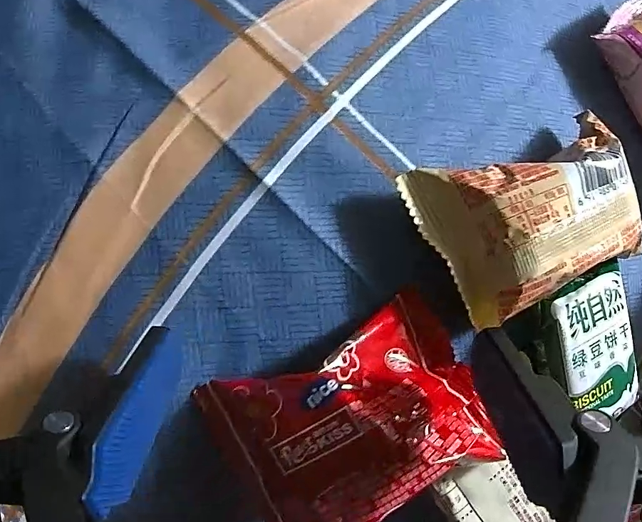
The actual distance between point <263, 105> and point <189, 305> is close to 7.3 cm.
The vector from point <218, 268> to point <246, 192> has a length of 2.7 cm.
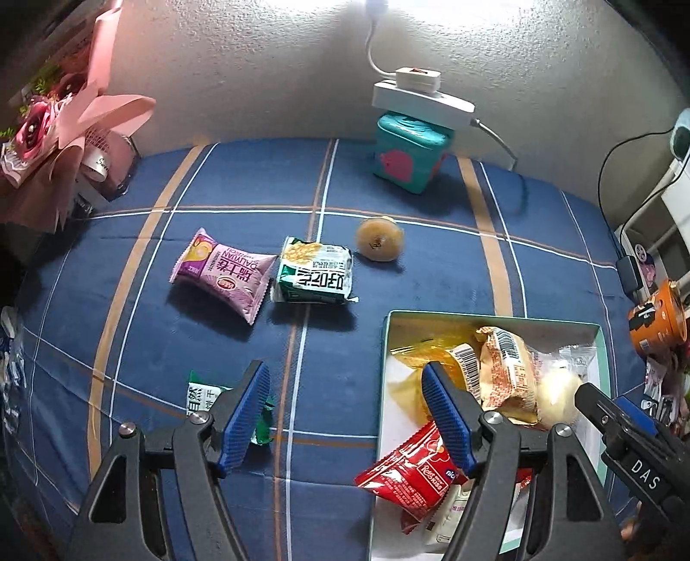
The actual distance between point <167, 474> and point <444, 227> is close to 39.4 cm.
The vector from point <510, 367> to point <408, 172> has a length of 23.5 cm.
